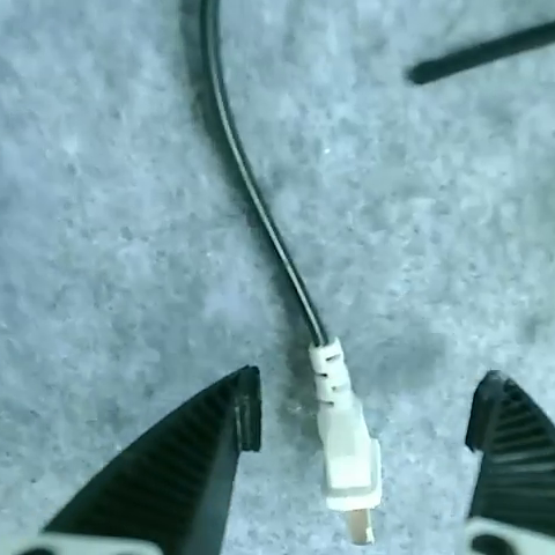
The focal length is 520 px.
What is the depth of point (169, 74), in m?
0.10
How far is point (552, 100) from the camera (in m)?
0.11
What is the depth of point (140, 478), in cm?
8.7
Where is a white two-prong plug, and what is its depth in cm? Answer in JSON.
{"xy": [353, 486], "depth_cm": 12.8}
